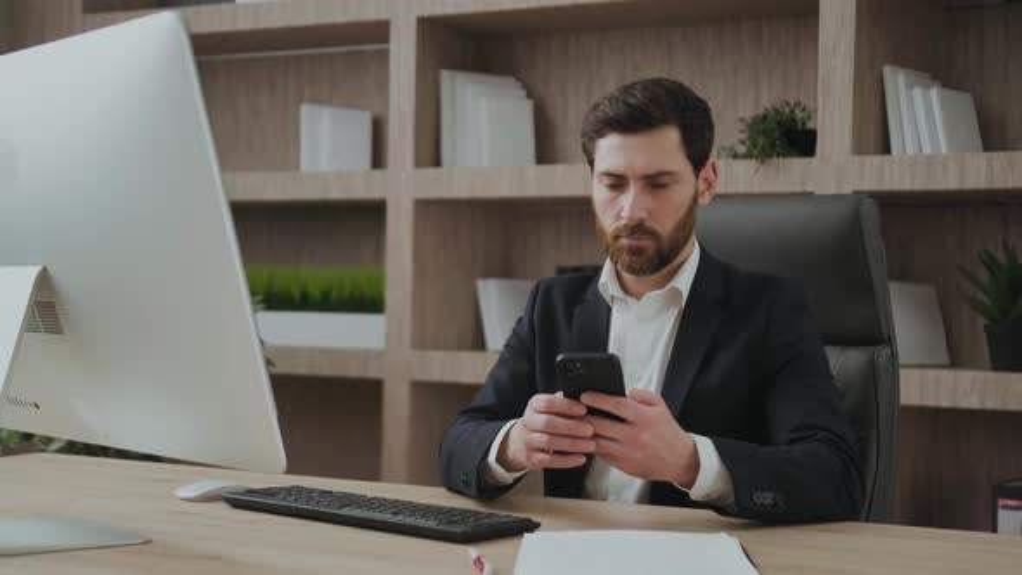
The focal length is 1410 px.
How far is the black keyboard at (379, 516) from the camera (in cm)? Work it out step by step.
Edge pixels: (225, 493), (522, 534)
Actual size ~ 32.7 cm
Apparent size = sqrt((522 - 225)**2 + (534 - 493)**2) = 300 px
Distance = focal length * actual size / apparent size = 1410 * 32.7 / 300 = 153.7 cm
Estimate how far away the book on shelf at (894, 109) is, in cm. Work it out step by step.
Edge pixels: (892, 65), (894, 154)
Actual size ~ 19.5 cm
Apparent size = sqrt((894 - 892)**2 + (154 - 65)**2) = 89 px
Distance = focal length * actual size / apparent size = 1410 * 19.5 / 89 = 308.9 cm
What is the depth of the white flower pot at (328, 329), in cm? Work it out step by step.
Edge pixels: (257, 327), (386, 330)
Actual size ~ 34.3 cm
Apparent size = sqrt((386 - 257)**2 + (330 - 327)**2) = 129 px
Distance = focal length * actual size / apparent size = 1410 * 34.3 / 129 = 374.9 cm
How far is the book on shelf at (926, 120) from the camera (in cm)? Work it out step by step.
Edge pixels: (921, 86), (929, 154)
Actual size ~ 14.7 cm
Apparent size = sqrt((929 - 921)**2 + (154 - 86)**2) = 68 px
Distance = focal length * actual size / apparent size = 1410 * 14.7 / 68 = 304.8 cm
